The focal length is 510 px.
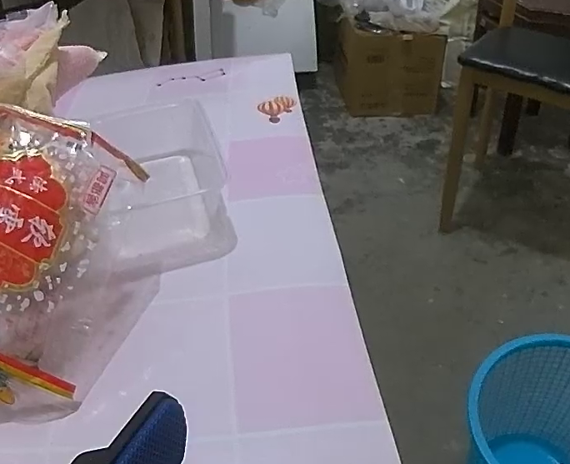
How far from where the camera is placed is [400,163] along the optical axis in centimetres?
132.9

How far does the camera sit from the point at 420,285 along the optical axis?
0.969 meters

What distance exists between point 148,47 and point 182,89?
100.6 centimetres

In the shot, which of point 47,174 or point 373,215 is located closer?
point 47,174

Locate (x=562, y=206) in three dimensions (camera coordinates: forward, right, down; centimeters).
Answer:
(116.0, 69.3, -7.1)

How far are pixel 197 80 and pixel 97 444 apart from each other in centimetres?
44.5

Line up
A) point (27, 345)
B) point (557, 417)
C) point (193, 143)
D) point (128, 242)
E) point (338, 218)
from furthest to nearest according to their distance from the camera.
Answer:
point (338, 218), point (557, 417), point (193, 143), point (128, 242), point (27, 345)

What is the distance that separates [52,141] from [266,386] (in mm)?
179

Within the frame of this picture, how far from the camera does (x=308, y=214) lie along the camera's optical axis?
1.221 ft

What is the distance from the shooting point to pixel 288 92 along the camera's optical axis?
0.543 metres

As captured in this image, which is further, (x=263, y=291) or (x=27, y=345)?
(x=263, y=291)

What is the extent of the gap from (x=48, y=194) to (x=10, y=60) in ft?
0.367

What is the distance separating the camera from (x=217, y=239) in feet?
1.150

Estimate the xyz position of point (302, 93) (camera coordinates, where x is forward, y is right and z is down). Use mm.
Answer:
(1707, 50, -466)

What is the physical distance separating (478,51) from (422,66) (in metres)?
0.596

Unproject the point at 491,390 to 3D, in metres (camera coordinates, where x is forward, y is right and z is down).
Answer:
(0.584, 0.253, 0.199)

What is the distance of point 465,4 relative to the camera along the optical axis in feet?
5.050

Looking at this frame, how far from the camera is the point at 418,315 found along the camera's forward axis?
90.7cm

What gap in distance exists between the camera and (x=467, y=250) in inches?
41.11

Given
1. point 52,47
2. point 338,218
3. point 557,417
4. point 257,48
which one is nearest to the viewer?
point 52,47

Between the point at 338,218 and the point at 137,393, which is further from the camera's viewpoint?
the point at 338,218

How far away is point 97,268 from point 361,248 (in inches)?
32.77

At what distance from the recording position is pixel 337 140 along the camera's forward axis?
1.435 m
